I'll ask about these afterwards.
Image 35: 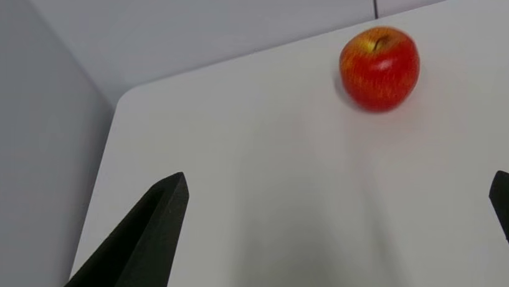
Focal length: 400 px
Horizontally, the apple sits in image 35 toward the right.
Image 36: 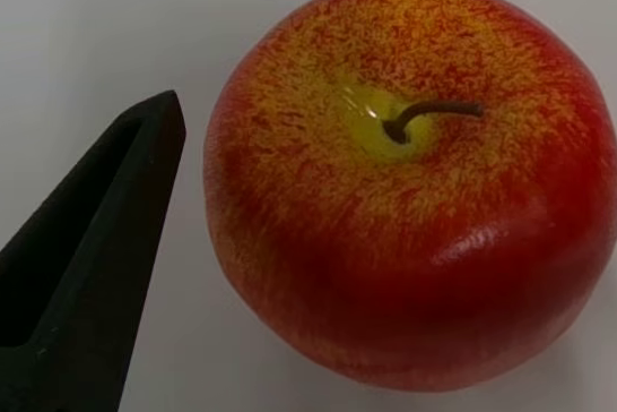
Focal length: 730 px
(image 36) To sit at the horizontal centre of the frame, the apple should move left.
